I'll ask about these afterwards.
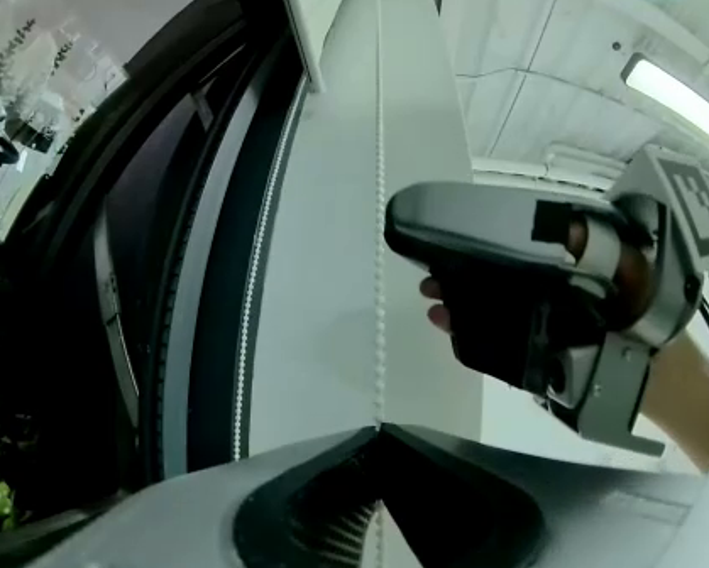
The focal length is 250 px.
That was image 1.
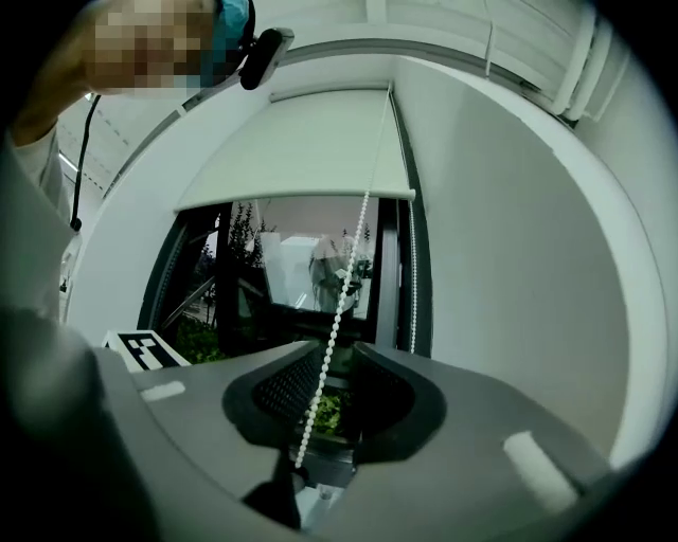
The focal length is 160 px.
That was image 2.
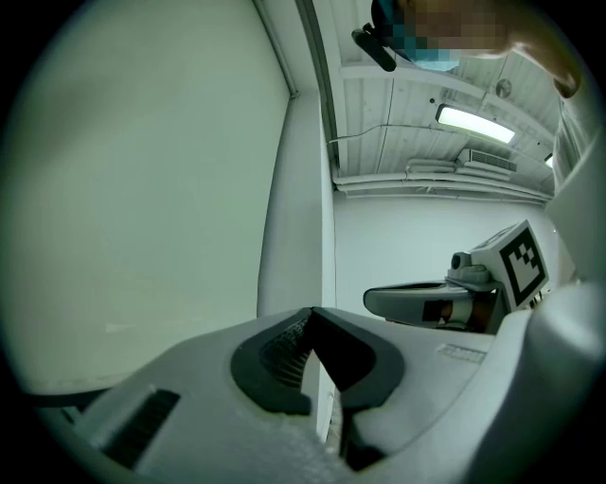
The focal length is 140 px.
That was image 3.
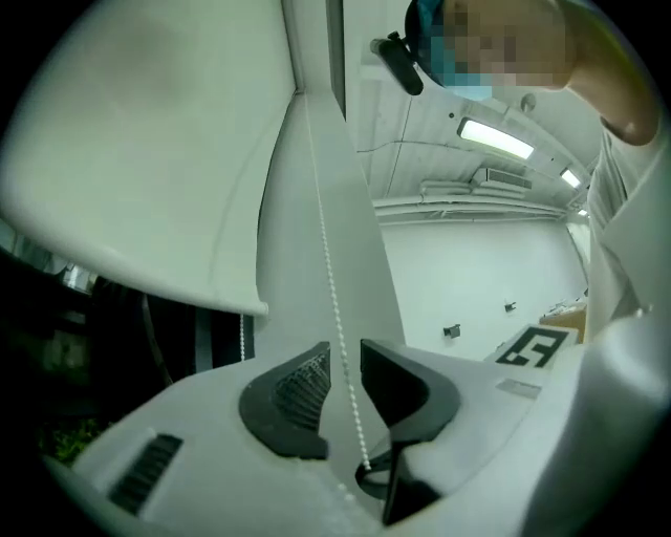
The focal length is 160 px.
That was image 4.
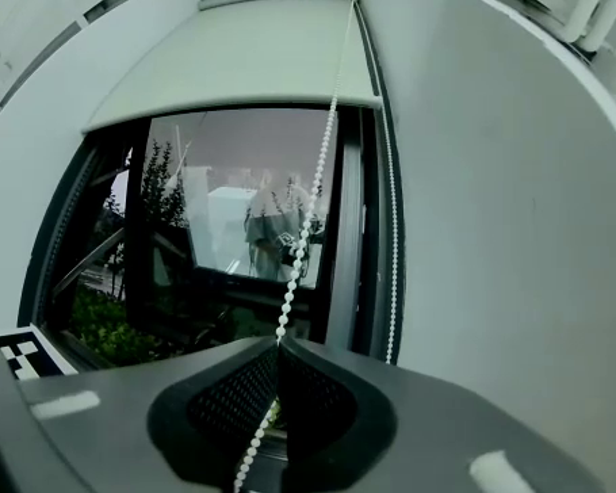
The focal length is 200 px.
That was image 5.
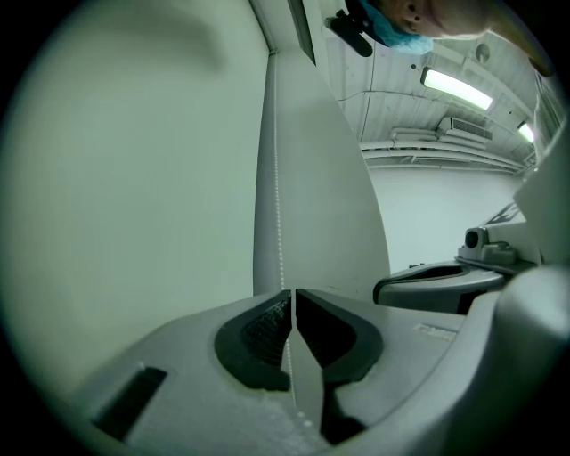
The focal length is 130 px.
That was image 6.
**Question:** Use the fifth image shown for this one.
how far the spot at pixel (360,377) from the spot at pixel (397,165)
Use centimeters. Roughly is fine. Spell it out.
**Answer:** Twenty-nine centimetres

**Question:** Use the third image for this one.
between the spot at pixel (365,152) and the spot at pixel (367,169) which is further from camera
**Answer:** The spot at pixel (367,169)

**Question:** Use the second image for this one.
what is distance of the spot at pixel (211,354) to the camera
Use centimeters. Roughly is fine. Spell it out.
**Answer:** Sixty-seven centimetres

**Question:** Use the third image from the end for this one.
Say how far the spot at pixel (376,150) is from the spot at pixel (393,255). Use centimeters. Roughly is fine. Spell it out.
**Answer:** One hundred nineteen centimetres

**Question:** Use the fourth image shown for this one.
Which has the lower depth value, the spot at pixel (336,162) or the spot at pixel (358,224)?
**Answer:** The spot at pixel (358,224)

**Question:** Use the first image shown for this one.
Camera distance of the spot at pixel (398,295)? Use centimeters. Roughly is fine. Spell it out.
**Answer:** Twenty-four centimetres

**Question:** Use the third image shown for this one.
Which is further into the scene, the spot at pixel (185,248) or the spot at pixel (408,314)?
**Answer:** The spot at pixel (185,248)

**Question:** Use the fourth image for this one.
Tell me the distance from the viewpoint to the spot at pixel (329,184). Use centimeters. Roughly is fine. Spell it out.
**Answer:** Thirty-two centimetres

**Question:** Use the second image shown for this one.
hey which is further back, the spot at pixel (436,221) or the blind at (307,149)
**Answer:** The blind at (307,149)

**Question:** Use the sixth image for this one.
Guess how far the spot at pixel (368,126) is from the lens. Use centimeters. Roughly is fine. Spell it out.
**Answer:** One hundred thirty-two centimetres

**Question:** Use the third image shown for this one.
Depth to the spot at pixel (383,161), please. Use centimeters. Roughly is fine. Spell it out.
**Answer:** One hundred sixty-eight centimetres

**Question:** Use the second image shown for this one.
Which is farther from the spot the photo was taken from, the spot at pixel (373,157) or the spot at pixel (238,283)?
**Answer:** The spot at pixel (238,283)

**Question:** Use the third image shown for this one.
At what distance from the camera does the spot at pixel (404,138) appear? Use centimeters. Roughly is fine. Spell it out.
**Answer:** One hundred twenty-eight centimetres

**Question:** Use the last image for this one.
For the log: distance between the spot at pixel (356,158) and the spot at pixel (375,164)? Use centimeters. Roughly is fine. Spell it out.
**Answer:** One hundred ninety-three centimetres

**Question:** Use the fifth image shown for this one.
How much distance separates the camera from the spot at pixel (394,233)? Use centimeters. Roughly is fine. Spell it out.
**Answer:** Twenty-five centimetres

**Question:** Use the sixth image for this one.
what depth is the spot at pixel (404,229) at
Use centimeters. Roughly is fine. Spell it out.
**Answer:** One hundred forty centimetres

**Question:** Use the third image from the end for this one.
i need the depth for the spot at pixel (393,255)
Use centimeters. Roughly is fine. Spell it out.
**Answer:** One hundred eighty-eight centimetres

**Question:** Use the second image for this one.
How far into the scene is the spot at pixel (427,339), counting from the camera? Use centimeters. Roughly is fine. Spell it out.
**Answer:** Twenty centimetres

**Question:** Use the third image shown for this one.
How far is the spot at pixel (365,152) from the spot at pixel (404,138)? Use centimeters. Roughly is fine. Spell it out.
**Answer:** Fifty-two centimetres

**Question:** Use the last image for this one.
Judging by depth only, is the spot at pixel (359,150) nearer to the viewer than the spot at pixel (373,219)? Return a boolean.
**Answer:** False

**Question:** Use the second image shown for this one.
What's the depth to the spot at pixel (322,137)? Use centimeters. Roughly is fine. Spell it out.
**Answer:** Thirty-six centimetres

